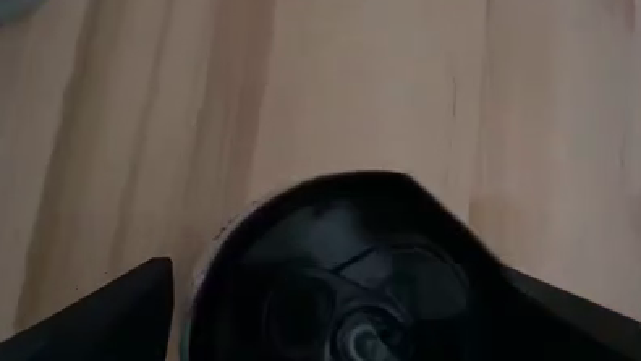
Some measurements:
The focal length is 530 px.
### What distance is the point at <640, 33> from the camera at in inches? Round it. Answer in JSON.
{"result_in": 12}

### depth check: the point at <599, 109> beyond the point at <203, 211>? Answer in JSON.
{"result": true}

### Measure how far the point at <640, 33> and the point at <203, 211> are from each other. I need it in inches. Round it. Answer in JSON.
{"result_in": 11}

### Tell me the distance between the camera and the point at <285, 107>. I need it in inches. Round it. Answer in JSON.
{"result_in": 10}

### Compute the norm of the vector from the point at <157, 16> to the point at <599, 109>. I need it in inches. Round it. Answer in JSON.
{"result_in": 9}

